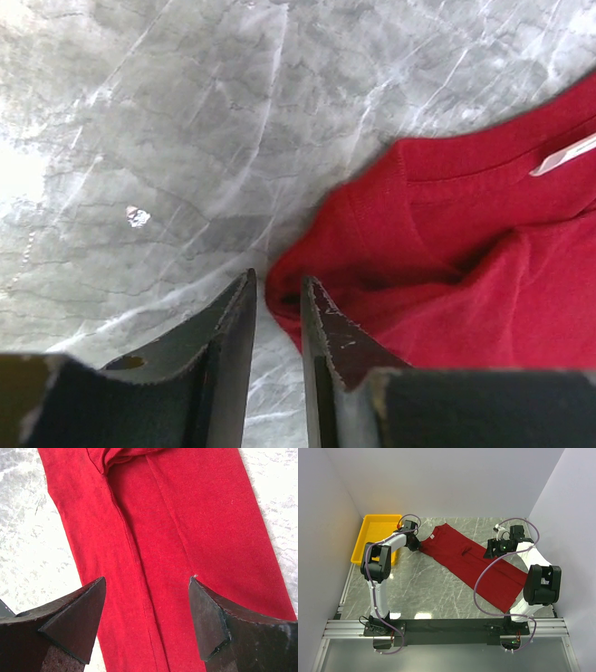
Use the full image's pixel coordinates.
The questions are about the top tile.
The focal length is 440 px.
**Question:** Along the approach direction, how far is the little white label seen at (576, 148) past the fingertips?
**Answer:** Roughly 45 millimetres

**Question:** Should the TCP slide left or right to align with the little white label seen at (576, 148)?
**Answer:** Right

